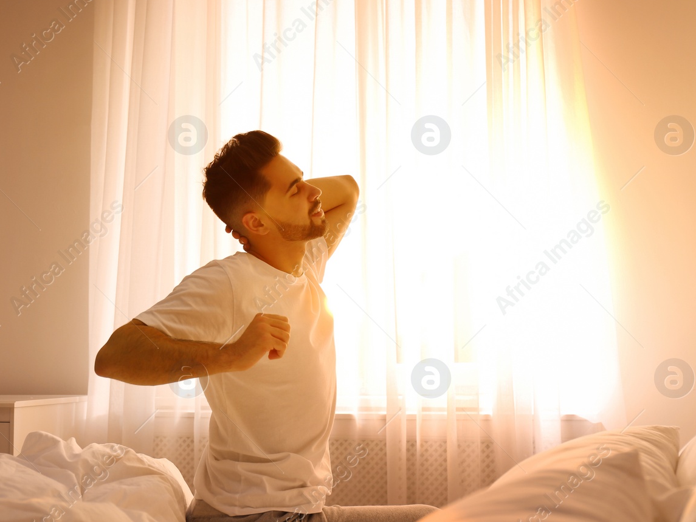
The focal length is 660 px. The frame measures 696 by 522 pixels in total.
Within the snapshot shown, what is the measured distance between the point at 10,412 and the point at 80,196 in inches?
44.7

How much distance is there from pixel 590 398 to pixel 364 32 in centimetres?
182

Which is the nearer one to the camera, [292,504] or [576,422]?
[292,504]

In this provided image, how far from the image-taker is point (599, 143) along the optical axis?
9.77ft

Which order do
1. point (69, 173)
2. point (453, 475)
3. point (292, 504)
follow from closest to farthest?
point (292, 504) → point (453, 475) → point (69, 173)

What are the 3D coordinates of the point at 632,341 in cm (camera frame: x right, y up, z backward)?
(120, -34, -287)

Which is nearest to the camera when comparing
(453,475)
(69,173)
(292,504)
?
(292,504)

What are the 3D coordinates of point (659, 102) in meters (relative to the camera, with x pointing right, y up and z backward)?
(1.35, 0.69, -2.95)

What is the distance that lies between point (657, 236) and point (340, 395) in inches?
59.7

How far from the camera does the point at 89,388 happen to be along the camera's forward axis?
2857 millimetres

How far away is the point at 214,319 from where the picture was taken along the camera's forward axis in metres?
1.39

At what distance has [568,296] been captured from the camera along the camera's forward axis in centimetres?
274

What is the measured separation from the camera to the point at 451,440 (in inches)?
105

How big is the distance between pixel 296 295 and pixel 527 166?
155cm

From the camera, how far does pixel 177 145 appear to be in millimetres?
2910

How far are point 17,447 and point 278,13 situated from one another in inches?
83.3

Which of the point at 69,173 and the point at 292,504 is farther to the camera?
the point at 69,173

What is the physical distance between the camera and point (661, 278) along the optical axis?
2.87 meters

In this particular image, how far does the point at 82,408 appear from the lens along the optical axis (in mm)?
2894

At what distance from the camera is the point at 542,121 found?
2843 mm

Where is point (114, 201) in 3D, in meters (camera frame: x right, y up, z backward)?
(-1.07, 0.27, -2.96)

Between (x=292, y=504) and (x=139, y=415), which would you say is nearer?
(x=292, y=504)

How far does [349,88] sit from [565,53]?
92 centimetres
